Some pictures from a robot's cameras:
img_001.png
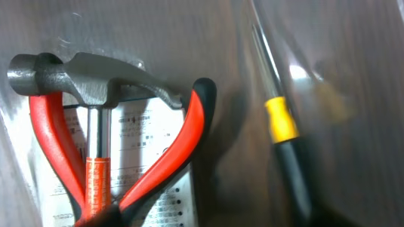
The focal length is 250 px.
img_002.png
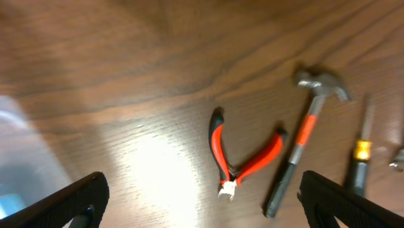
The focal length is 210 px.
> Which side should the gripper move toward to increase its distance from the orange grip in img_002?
Left.
